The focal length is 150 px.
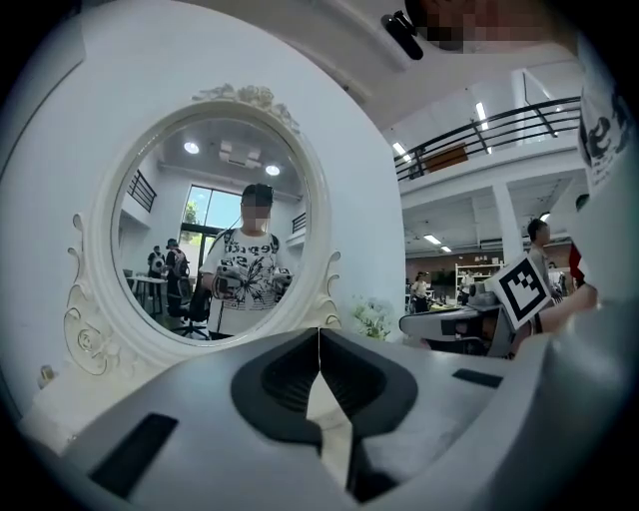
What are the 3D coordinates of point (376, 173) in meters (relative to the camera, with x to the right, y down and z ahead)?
(0.300, -0.424, 0.697)

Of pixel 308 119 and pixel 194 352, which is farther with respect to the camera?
pixel 308 119

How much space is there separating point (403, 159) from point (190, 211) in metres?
4.113

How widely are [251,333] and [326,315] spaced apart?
0.635 feet

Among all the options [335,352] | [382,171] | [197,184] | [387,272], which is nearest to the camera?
[335,352]

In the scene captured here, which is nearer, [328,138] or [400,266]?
[328,138]

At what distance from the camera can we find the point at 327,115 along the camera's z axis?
0.499m

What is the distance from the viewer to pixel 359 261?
515mm

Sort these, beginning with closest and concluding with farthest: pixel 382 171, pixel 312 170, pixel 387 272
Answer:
pixel 312 170 < pixel 387 272 < pixel 382 171

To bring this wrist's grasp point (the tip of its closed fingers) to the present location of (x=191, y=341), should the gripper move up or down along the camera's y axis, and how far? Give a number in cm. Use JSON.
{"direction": "down", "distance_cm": 11.9}

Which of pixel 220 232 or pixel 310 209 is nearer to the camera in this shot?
pixel 220 232

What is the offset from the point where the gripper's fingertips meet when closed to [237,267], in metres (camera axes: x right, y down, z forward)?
(-0.185, -0.025, 0.194)

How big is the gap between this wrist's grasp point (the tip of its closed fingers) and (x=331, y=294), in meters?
0.297

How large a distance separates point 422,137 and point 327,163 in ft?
16.269

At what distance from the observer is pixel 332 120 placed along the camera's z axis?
51.5cm

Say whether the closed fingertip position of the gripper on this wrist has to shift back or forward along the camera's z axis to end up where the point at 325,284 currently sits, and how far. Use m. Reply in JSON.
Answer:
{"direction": "forward", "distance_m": 0.278}

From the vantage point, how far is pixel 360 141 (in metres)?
0.641

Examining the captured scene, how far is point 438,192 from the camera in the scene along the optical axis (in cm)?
204.7

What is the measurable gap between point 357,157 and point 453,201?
2.671 metres

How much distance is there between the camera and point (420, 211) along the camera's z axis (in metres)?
2.656

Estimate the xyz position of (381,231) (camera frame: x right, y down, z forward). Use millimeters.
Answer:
(284, -108, 646)

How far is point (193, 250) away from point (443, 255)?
242.73 inches

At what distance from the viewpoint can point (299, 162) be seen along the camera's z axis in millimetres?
390

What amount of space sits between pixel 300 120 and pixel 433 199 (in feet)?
8.859

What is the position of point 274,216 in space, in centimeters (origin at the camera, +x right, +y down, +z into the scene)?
(-11.2, -9.7, 36.4)

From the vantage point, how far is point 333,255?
0.399m

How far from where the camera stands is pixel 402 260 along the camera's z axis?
78.3 centimetres
